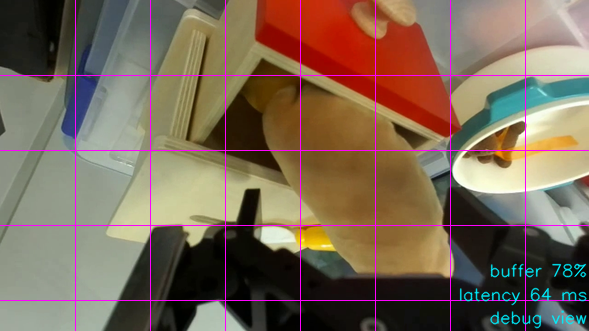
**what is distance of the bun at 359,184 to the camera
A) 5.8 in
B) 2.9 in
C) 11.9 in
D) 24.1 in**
A

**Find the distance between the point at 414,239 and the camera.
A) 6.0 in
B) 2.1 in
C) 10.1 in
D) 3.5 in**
A

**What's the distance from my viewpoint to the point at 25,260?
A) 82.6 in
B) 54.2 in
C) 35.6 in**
C

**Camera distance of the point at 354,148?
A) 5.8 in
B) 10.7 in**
A

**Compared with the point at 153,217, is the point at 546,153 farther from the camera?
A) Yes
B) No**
A

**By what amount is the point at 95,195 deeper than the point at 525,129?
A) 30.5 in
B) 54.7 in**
A

